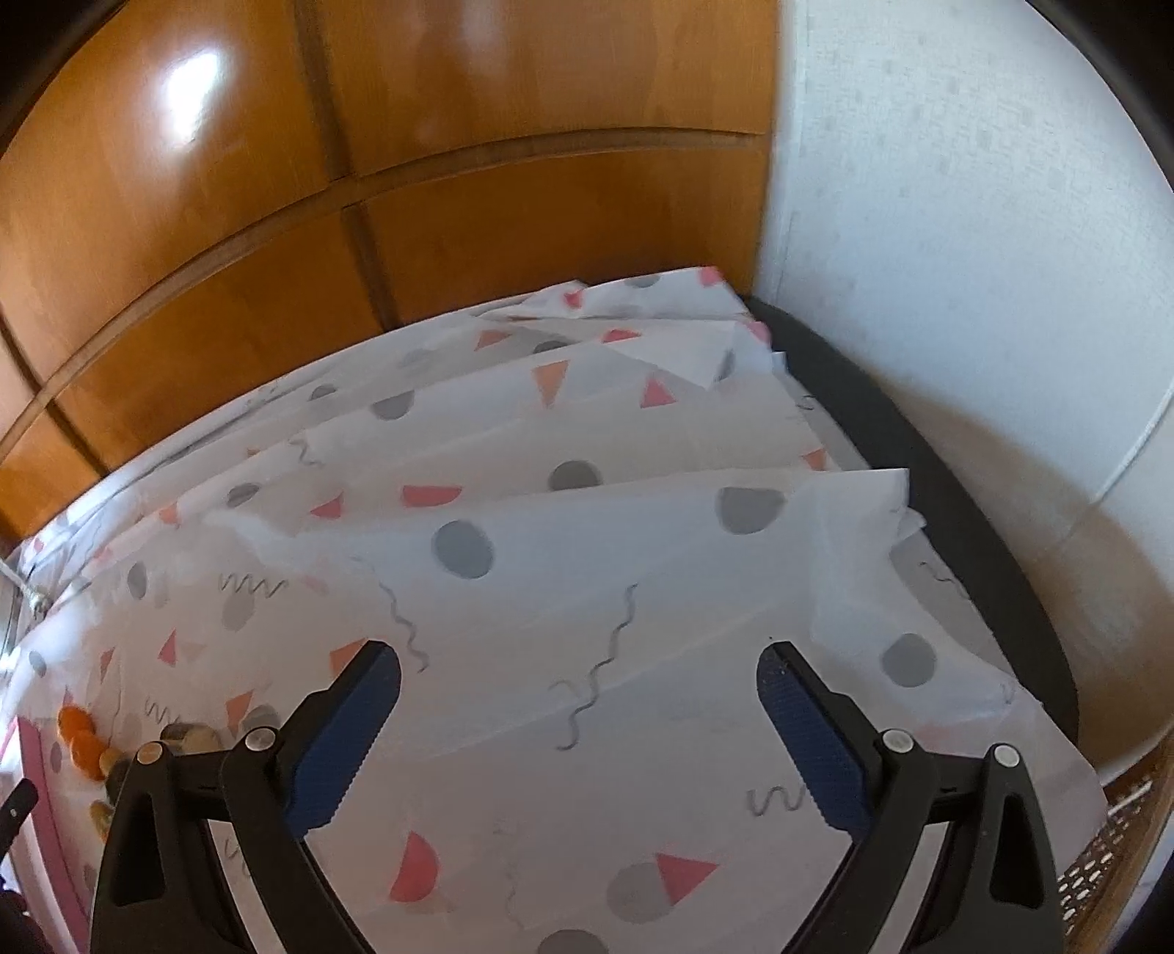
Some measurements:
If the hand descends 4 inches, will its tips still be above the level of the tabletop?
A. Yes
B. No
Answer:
B
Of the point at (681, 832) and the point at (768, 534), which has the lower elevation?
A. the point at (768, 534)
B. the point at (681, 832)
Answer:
B
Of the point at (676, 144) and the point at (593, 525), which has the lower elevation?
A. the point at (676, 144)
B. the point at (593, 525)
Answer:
B
